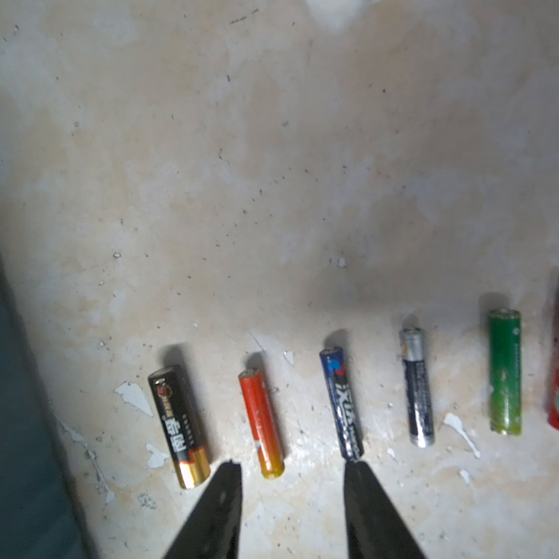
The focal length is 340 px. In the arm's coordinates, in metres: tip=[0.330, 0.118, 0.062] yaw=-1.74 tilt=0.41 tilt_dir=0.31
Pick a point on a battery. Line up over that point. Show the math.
Battery: pixel (252, 377)
Where the gripper would land: (313, 402)
Error right in the picture ≈ -0.024 m
Error up in the picture ≈ 0.011 m
Picture right, in the arm's axes = (cos(yaw), sin(yaw)) = (cos(-1.74), sin(-1.74)) = (-0.168, -0.986)
Picture up, in the arm's axes = (-sin(yaw), cos(yaw)) = (0.986, -0.168)
Move = error right × picture right + error up × picture up = -0.024 × (-0.168, -0.986) + 0.011 × (0.986, -0.168) = (0.015, 0.022) m
New position = tip + move = (0.330, 0.118) + (0.015, 0.022) = (0.345, 0.140) m
Length of the move = √(0.015² + 0.022²) = 0.027 m
Already lined up (within 0.02 m)? 0.027 ≥ 0.02, so no
